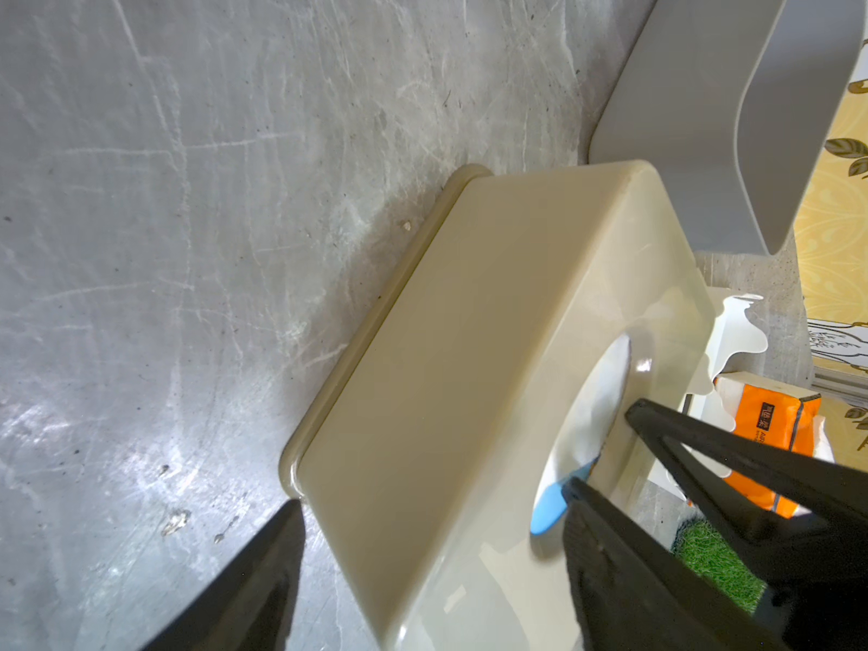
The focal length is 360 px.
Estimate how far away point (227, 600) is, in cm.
6.4
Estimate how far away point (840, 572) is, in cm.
13.1
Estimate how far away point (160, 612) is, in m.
0.157
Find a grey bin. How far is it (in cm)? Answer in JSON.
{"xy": [735, 77], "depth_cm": 18.4}
